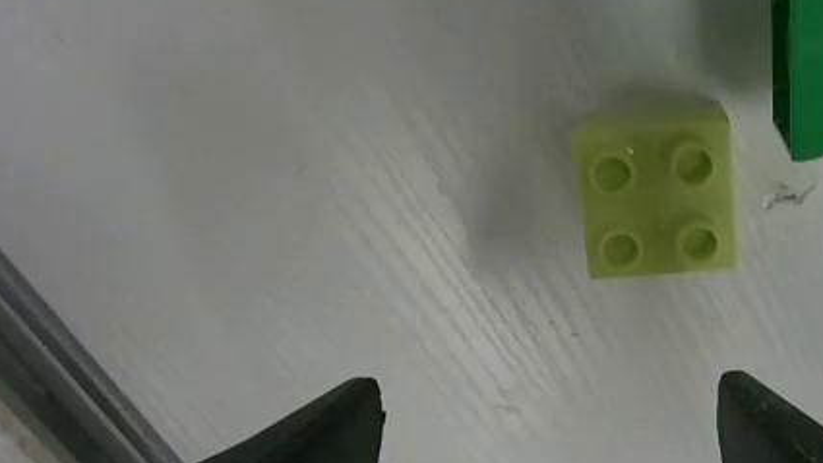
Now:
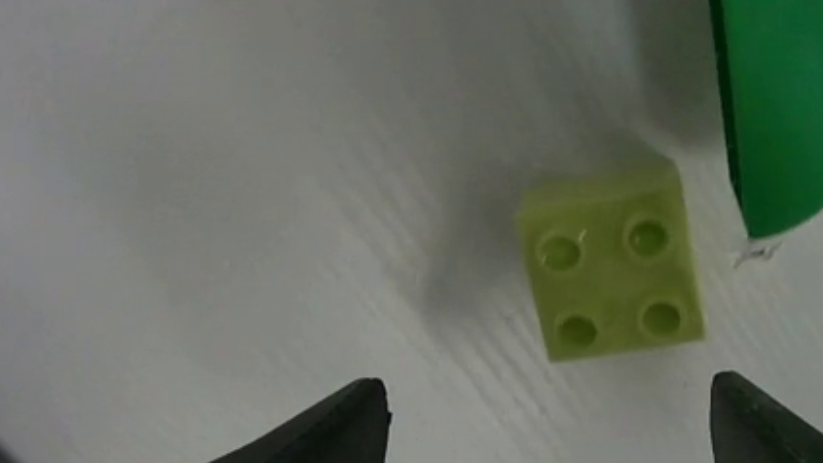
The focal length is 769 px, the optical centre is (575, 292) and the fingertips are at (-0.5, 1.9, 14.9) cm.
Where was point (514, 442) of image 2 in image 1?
[546, 365]
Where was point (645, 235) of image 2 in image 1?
[691, 163]
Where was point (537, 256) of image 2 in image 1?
[589, 177]
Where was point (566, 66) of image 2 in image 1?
[627, 4]
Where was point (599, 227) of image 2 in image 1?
[650, 152]
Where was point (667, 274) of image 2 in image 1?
[708, 202]
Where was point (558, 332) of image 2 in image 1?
[603, 248]
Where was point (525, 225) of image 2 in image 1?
[581, 147]
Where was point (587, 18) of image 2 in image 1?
out of view
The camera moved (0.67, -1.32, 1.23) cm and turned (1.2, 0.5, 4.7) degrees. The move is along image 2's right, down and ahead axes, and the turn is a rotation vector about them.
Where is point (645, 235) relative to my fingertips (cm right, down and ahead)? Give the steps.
In image 1: (691, 163)
Lens distortion: small
Without the rotation = (691, 163) rotated by (-1.2, -0.5, -4.7) degrees = (674, 171)
Parallax in y = 171 - 235 = -64 px
Pixels from centre = 171 - 292 = -121 px
Depth = (focal length * move down - pixels from centre * move ahead) / parallax = (769 * (-1.32) - (-121) * 1.23) / (-64) = (-1015.08 - (-148.83)) / (-64) = -866.25 / (-64) = 13.5 cm
Right of the camera = (x - centre x) * depth / focal length = (645 - 575) * 13.5 / 769 = 1.2 cm
Down from the camera = (y - centre y) * depth / focal length = (235 - 292) * 13.5 / 769 = -1.0 cm
From the fingertips = (right, down, depth) - fingertips = (1.2, -1.0, 13.5) - (-0.5, 1.9, 14.9) = (1.7, -2.9, -1.4) cm
Would the fingertips close on that exact spot? no
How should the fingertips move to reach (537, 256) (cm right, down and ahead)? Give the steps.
In image 1: (589, 177)
Lens distortion: small
Without the rotation = (589, 177) rotated by (-1.2, -0.5, -4.7) degrees = (573, 193)
Parallax in y = 193 - 256 = -63 px
Pixels from centre = 193 - 292 = -99 px
Depth = (focal length * move down - pixels from centre * move ahead) / parallax = (769 * (-1.32) - (-99) * 1.23) / (-63) = (-1015.08 - (-121.77)) / (-63) = -893.31 / (-63) = 14.2 cm
Right of the camera = (x - centre x) * depth / focal length = (537 - 575) * 14.2 / 769 = -0.7 cm
Down from the camera = (y - centre y) * depth / focal length = (256 - 292) * 14.2 / 769 = -0.7 cm
From the fingertips = (right, down, depth) - fingertips = (-0.7, -0.7, 14.2) - (-0.5, 1.9, 14.9) = (-0.2, -2.6, -0.7) cm
Would the fingertips close on that exact spot? no
